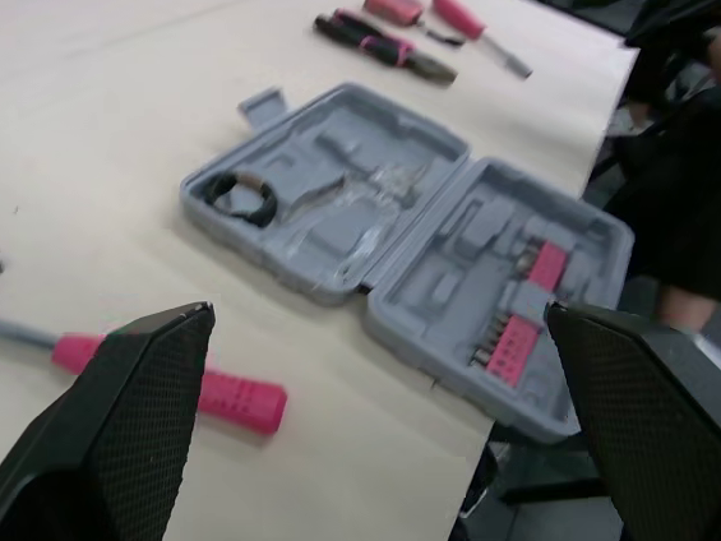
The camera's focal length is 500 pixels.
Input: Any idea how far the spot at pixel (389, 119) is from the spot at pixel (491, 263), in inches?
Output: 6.1
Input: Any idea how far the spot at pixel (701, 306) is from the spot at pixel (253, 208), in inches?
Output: 34.8
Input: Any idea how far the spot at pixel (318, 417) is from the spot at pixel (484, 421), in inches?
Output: 3.3
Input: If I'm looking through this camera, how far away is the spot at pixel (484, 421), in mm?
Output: 250
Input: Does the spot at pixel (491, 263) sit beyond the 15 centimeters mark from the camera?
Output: yes
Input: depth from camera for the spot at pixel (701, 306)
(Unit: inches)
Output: 34.7
